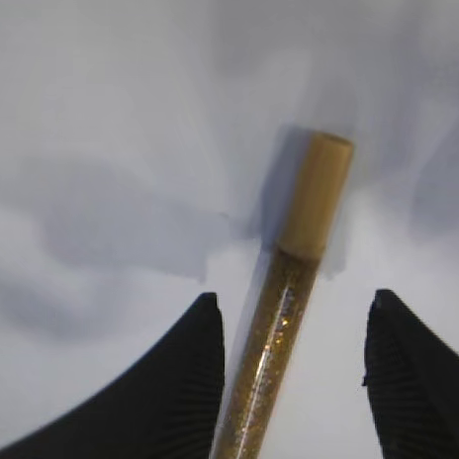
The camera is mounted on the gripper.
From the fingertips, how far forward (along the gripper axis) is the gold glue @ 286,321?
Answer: The gold glue @ 286,321: 15 mm.
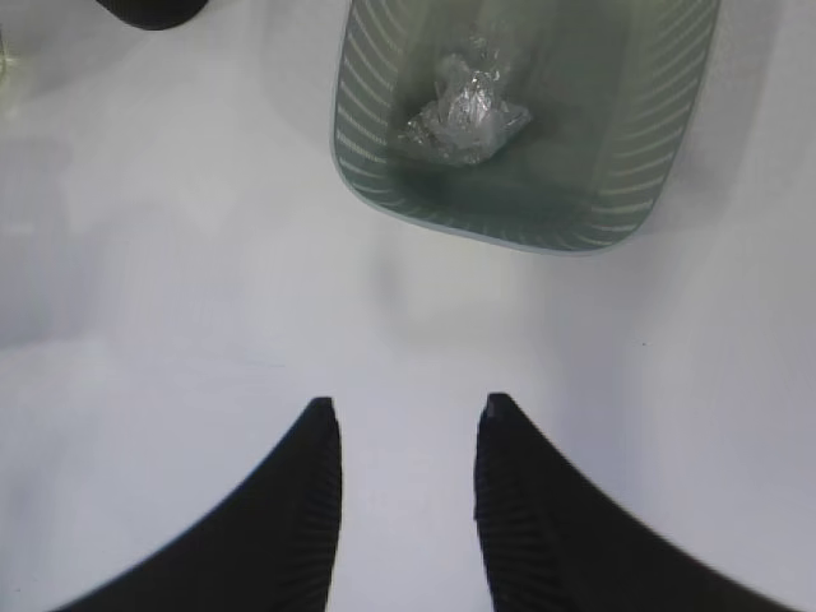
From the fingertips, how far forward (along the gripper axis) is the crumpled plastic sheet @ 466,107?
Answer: The crumpled plastic sheet @ 466,107: 236 mm.
